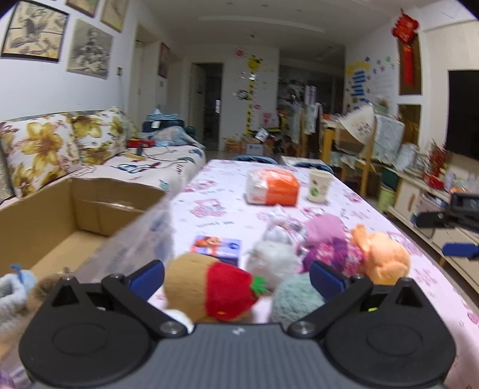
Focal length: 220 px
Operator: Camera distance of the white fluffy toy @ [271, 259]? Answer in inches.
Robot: Around 9.5 in
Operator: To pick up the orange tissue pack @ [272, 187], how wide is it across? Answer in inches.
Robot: Around 4.9 in
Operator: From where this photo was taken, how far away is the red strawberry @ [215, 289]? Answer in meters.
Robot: Around 0.183 m
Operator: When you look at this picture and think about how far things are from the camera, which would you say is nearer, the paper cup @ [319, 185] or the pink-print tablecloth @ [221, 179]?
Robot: The paper cup
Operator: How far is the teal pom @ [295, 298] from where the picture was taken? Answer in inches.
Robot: Around 7.3 in
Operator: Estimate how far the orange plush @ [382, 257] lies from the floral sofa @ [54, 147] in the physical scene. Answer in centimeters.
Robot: Around 116.3 cm
